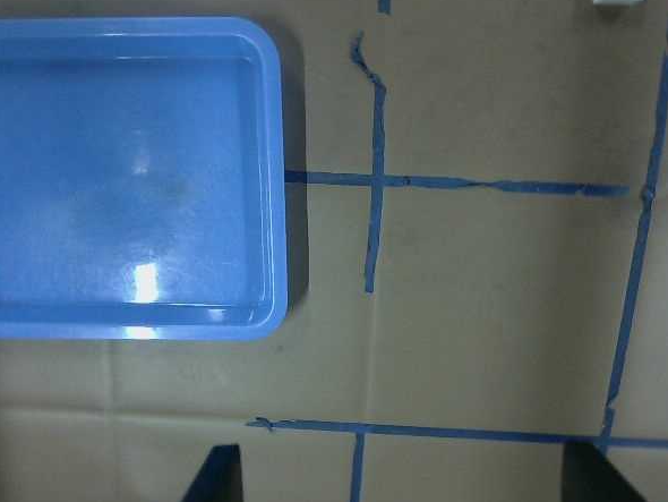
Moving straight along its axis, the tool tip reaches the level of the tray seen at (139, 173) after 32 cm.
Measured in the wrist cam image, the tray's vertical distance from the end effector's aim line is 10 cm up.
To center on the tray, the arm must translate left.
